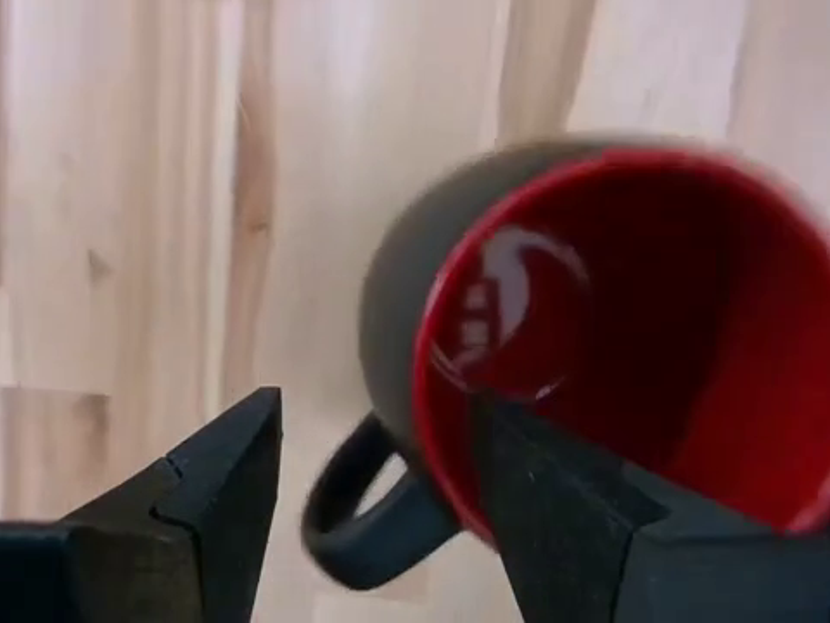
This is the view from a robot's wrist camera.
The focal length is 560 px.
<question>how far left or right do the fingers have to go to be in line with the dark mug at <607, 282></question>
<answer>3.0 inches to the right</answer>
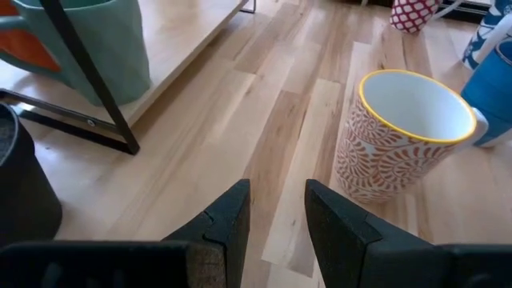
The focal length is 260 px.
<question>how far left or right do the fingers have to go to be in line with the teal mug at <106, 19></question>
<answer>5.1 inches to the left</answer>
